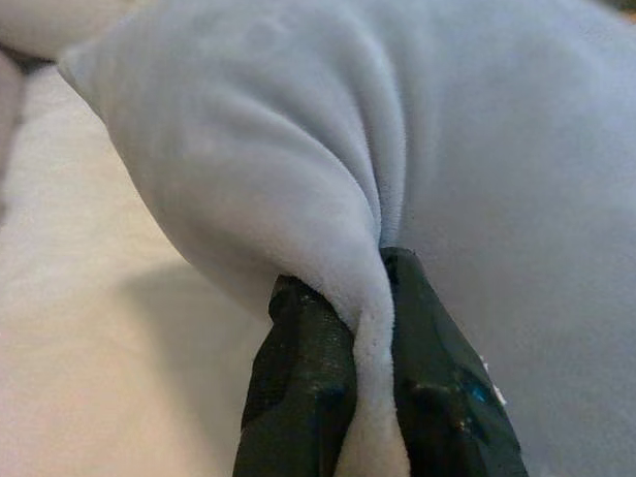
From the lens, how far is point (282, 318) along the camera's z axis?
6.9 centimetres

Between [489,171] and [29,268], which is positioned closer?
[489,171]

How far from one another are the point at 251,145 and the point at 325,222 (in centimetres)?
3.1

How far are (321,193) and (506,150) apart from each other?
0.054 meters

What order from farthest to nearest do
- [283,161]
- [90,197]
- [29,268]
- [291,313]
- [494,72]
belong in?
[90,197], [29,268], [494,72], [283,161], [291,313]

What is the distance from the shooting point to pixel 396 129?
0.104m

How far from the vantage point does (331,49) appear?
0.107m

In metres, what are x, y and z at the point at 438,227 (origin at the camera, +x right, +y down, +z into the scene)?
(0.030, -0.003, 0.106)

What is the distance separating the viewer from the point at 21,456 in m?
0.251

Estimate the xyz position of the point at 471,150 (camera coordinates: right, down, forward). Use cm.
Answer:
(3.9, -2.2, 10.8)

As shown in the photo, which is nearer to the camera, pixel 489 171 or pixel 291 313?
pixel 291 313

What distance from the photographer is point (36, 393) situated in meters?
0.281

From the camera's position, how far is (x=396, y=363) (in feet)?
0.197

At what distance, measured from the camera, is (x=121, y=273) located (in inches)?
14.69

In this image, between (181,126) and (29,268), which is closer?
(181,126)

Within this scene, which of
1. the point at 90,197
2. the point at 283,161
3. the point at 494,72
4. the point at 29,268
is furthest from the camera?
the point at 90,197

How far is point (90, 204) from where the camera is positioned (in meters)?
0.454

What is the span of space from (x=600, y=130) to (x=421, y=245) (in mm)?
53

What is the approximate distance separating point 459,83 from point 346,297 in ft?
0.244

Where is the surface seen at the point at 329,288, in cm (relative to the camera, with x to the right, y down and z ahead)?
(0.2, 0.8, 7.0)

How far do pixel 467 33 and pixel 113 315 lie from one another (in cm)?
32.0

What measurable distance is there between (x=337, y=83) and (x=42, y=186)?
496mm

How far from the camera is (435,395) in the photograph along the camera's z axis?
5.5 centimetres
